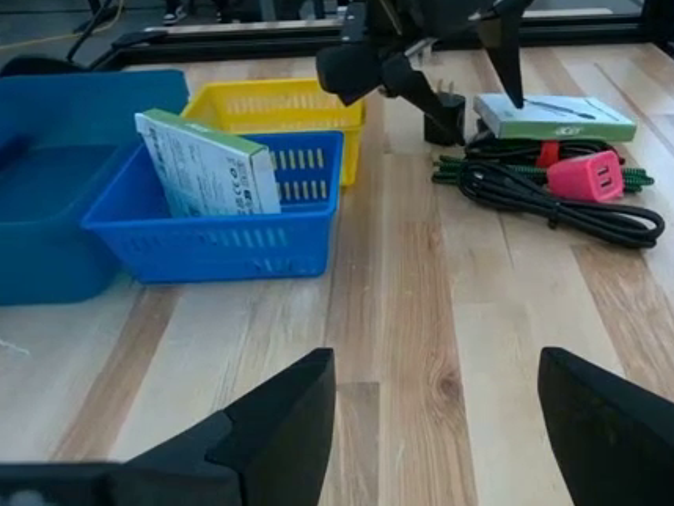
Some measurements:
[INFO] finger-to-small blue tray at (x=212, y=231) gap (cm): 23.3
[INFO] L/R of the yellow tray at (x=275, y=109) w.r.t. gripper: left
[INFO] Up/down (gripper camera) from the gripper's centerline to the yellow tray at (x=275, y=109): up
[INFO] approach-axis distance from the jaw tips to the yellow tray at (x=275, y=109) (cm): 40.8
